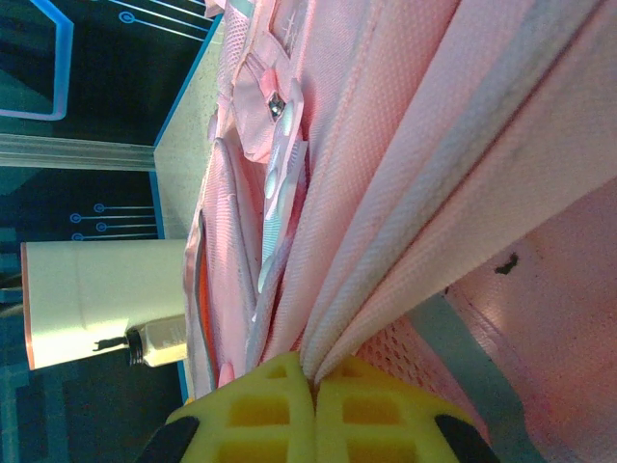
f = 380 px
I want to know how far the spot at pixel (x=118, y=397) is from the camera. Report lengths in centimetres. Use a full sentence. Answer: From the lens, the spot at pixel (x=118, y=397) is about 62.1 centimetres away.
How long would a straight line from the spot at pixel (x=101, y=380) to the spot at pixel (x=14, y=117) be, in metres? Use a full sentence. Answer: The spot at pixel (x=14, y=117) lies at a distance from the spot at pixel (x=101, y=380) of about 0.441 metres.
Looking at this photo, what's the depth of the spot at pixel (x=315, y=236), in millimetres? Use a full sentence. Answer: Looking through the camera, the spot at pixel (x=315, y=236) is about 85 millimetres away.
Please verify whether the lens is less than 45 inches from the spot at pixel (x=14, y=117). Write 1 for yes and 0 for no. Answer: 1
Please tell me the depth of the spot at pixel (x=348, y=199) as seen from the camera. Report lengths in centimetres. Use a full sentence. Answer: The spot at pixel (x=348, y=199) has a depth from the camera of 8.1 centimetres.
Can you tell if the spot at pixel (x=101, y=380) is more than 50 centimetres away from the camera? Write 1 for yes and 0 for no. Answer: 1
